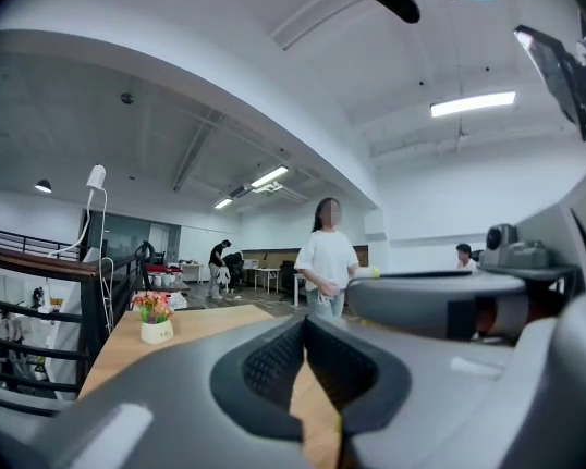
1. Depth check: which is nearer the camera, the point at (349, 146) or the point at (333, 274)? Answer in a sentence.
The point at (333, 274) is in front.
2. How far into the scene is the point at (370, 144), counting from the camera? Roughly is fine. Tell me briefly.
Approximately 2.9 m.
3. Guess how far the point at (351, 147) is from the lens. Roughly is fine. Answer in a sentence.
The camera is 2.4 m from the point at (351, 147).
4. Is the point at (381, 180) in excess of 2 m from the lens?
yep
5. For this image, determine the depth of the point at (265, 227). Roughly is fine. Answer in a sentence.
That's 5.5 m.
